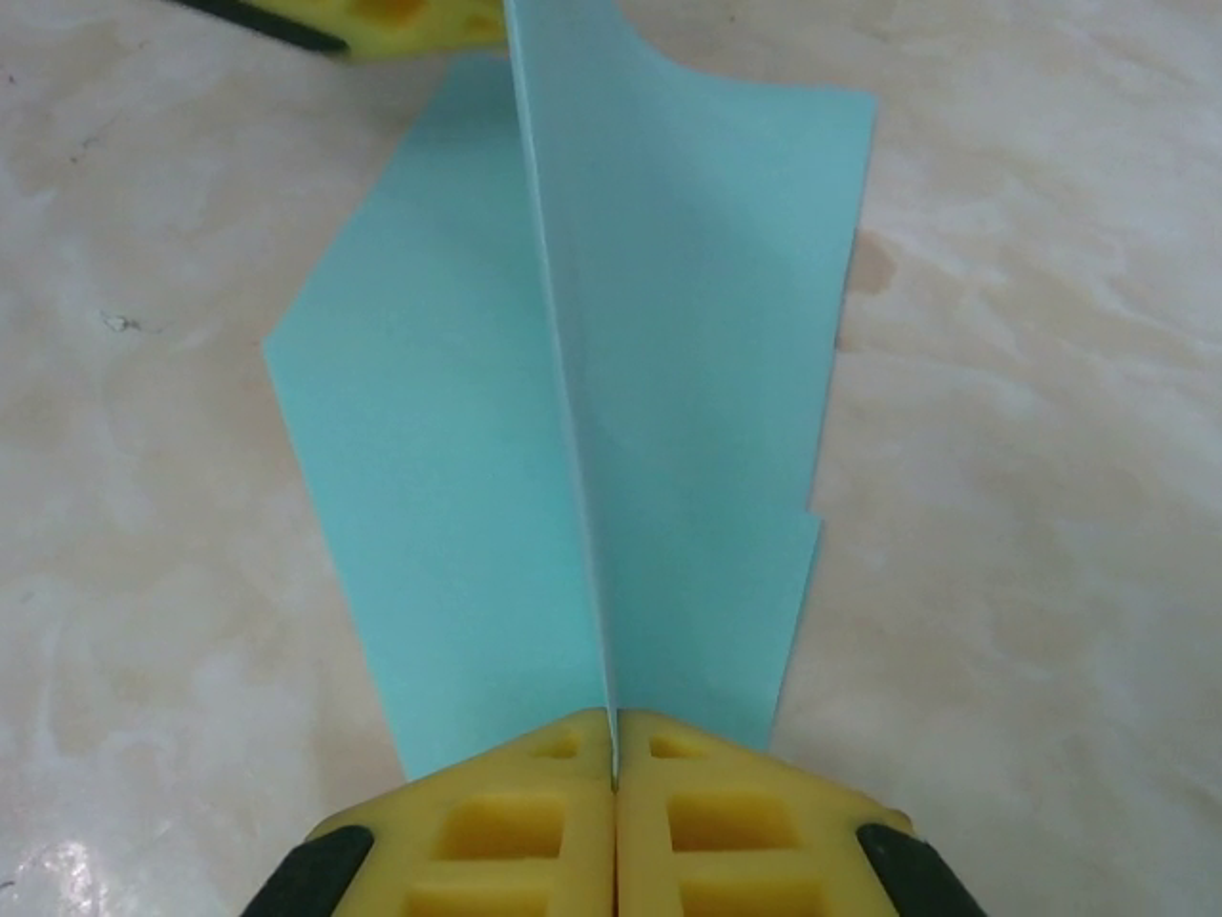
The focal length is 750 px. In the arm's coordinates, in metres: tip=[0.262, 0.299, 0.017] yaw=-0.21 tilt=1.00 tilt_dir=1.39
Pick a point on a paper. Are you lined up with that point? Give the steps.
Paper: at (548, 545)
Spot straight below the gripper: (618, 762)
Error right in the picture ≈ -0.010 m
Error up in the picture ≈ 0.032 m
Picture right, in the arm's axes = (cos(yaw), sin(yaw)) = (cos(-0.21), sin(-0.21)) = (0.978, -0.208)
Picture up, in the arm's axes = (-sin(yaw), cos(yaw)) = (0.208, 0.978)
Move = error right × picture right + error up × picture up = -0.010 × (0.978, -0.208) + 0.032 × (0.208, 0.978) = (-0.003, 0.033) m
New position = tip + move = (0.262, 0.299) + (-0.003, 0.033) = (0.259, 0.332) m
Length of the move = √((-0.003)² + 0.033²) = 0.033 m
Lined up (within 0.02 m)? 0.033 ≥ 0.02, so no
